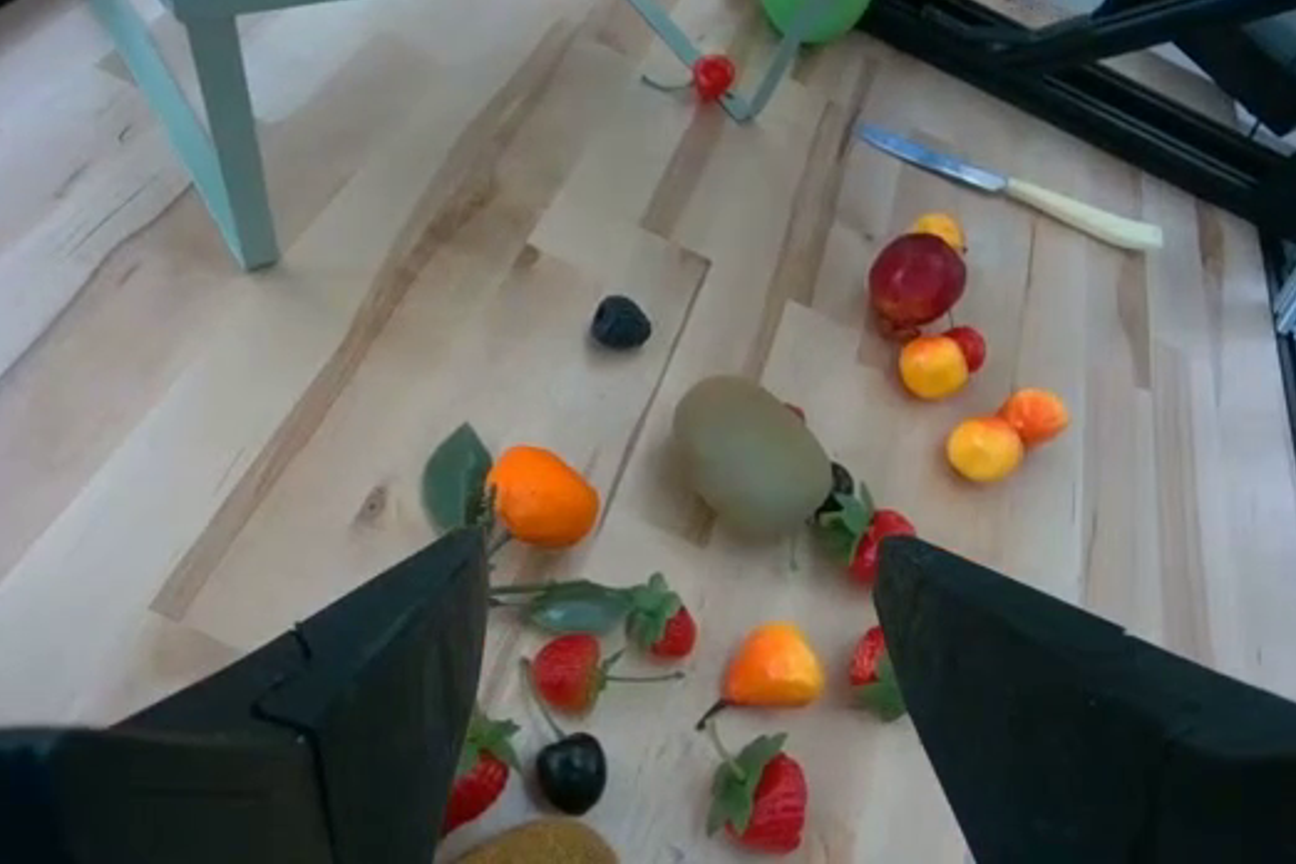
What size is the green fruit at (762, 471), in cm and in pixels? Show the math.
Real span ≈ 7.1 cm
Endpoints: (685, 394), (808, 517)
Apparent span = √((808 − 685)² + (517 − 394)²) = 174 px
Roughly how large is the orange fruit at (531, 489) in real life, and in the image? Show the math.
Real span ≈ 4.1 cm
Endpoints: (500, 458), (579, 537)
Apparent span = √((579 − 500)² + (537 − 458)²) = 112 px
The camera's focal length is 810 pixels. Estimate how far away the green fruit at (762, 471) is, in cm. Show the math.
Depth = focal length × real span ÷ apparent span = 810 × 7.1 ÷ 174 = 33.1 cm
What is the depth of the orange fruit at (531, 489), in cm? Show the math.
Depth = focal length × real span ÷ apparent span = 810 × 4.1 ÷ 112 = 29.7 cm
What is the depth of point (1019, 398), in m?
0.399
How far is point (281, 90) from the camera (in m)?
0.398
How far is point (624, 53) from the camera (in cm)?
48.7
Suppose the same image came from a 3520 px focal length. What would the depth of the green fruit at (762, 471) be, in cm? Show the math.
Depth = focal length × real span ÷ apparent span = 3520 × 7.1 ÷ 174 = 143.6 cm
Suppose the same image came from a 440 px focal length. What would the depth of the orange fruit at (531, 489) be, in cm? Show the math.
Depth = focal length × real span ÷ apparent span = 440 × 4.1 ÷ 112 = 16.1 cm
